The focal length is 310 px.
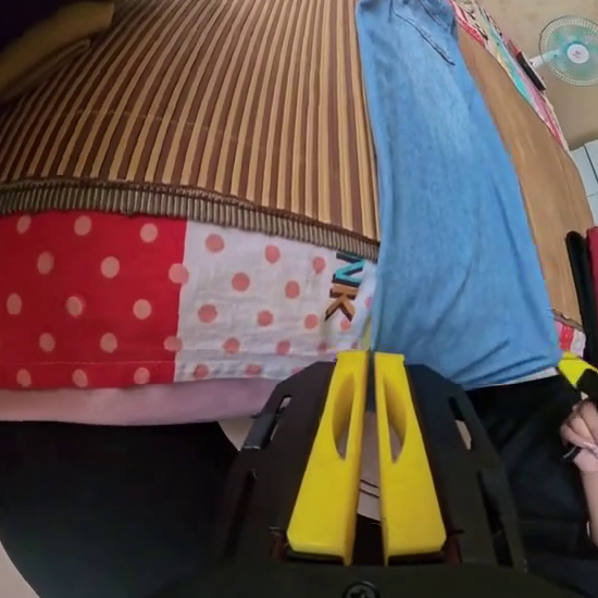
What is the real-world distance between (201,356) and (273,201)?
0.11 m

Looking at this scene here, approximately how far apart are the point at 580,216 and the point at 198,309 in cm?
139.0

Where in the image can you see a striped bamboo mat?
(208, 77)

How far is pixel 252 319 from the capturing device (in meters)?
0.20

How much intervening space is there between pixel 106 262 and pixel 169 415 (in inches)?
4.06

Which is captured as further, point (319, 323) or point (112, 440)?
point (319, 323)

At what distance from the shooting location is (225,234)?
18.7 centimetres

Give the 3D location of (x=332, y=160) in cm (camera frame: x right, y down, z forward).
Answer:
(2.2, -11.4, 24.2)

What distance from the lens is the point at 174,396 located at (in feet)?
0.63

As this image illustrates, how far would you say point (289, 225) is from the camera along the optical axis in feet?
0.68

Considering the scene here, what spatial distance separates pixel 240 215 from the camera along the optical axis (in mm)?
190

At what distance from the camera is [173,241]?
172 millimetres

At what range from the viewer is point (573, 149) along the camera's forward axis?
1825 mm

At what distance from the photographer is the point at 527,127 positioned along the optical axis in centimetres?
73.0

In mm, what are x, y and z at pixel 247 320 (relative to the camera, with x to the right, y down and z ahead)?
(-33, 13, 198)

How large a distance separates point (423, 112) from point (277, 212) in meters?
0.27

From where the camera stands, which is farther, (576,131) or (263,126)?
(576,131)

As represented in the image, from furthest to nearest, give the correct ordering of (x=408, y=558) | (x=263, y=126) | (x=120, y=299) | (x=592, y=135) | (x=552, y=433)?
(x=592, y=135)
(x=552, y=433)
(x=263, y=126)
(x=120, y=299)
(x=408, y=558)

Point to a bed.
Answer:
(66, 306)
